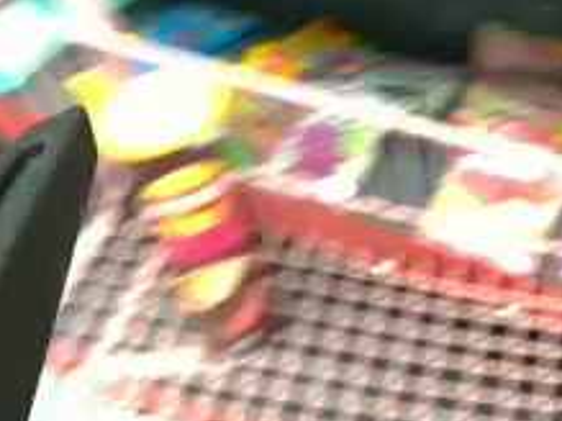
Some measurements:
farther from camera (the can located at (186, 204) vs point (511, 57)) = point (511, 57)
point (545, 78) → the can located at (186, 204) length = 53.7cm
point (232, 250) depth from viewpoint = 49.6cm
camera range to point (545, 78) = 85.9cm
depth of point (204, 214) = 47.1cm
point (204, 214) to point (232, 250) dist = 3.6cm
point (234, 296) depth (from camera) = 51.8cm
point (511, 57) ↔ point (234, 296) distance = 49.6cm
